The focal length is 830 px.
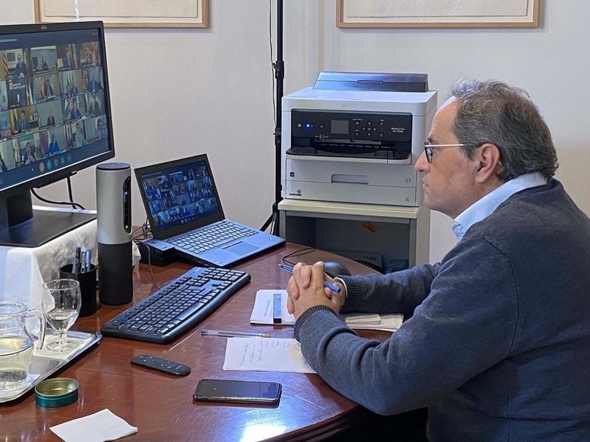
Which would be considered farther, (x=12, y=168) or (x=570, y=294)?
(x=12, y=168)

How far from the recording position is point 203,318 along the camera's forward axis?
1.76m

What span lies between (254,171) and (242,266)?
1723mm

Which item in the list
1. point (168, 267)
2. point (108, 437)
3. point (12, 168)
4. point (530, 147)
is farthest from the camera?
point (168, 267)

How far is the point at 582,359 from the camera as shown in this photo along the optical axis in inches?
53.6

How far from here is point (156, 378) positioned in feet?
4.83

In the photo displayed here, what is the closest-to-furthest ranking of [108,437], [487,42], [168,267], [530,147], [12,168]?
[108,437] < [530,147] < [12,168] < [168,267] < [487,42]

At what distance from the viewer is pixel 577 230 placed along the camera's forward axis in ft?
4.64

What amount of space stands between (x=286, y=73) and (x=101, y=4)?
93 cm

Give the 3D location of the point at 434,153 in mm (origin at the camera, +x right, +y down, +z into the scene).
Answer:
(275, -133, 1620)

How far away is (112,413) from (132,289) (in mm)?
559

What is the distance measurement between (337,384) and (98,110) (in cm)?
110

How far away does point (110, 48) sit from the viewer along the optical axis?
390 centimetres

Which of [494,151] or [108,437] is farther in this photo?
[494,151]

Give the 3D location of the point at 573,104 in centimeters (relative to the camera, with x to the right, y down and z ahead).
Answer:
(116, -49, 342)

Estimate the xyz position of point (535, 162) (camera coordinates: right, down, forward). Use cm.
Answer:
(44, -11, 150)

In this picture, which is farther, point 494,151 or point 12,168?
point 12,168

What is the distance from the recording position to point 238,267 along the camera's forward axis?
215cm

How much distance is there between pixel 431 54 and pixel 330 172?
3.43ft

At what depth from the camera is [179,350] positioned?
1.60 metres

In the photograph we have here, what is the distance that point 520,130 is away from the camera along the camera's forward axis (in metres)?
1.50

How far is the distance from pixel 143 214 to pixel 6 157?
2.22m

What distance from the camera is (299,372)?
1507mm
